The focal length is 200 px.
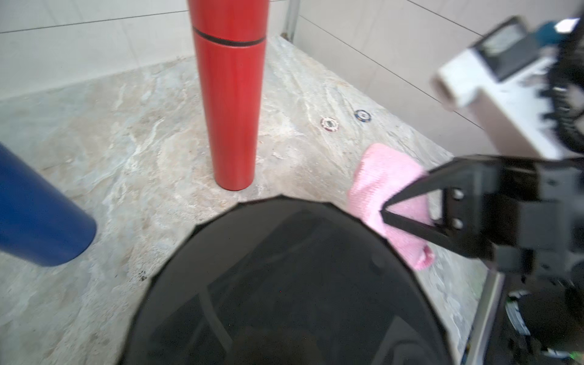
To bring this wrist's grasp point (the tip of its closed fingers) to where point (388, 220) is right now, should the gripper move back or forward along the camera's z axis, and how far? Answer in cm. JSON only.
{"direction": "forward", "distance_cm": 7.8}

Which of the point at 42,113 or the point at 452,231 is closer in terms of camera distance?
the point at 452,231

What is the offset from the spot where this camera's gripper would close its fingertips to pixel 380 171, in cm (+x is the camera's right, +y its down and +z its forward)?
(8.6, -6.7, 8.5)

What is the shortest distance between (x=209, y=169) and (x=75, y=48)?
1.105 ft

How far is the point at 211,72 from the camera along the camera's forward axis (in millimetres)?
179

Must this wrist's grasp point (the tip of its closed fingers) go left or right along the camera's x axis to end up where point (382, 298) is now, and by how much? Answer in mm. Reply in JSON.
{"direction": "right", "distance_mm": 24}

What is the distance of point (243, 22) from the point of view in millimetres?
151

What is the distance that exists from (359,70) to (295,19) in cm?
25.1

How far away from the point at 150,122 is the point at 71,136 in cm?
10.8

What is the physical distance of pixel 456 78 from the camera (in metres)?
0.135

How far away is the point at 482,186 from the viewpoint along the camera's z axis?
0.454 feet

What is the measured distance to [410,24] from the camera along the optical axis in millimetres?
442

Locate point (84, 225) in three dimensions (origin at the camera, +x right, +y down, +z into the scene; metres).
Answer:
(-0.226, 0.036, 0.232)

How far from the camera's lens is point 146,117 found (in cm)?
35.5

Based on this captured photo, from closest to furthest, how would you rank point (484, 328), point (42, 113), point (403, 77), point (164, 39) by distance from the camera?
point (484, 328) → point (42, 113) → point (164, 39) → point (403, 77)

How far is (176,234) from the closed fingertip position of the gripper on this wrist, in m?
0.217

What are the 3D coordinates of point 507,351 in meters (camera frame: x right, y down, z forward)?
(0.269, 0.179, 0.243)

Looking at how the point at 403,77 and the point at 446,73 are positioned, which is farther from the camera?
the point at 403,77

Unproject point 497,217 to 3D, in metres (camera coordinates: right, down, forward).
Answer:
(0.143, 0.016, 0.136)

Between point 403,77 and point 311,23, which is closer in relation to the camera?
point 403,77

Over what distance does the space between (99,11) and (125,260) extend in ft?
1.386

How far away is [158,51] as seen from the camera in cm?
45.6

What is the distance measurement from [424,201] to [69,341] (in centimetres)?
35.0

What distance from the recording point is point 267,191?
12.61 inches

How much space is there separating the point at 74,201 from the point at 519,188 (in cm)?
44.0

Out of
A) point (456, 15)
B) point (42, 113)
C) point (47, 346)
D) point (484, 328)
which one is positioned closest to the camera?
point (47, 346)

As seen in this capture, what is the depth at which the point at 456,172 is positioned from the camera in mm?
145
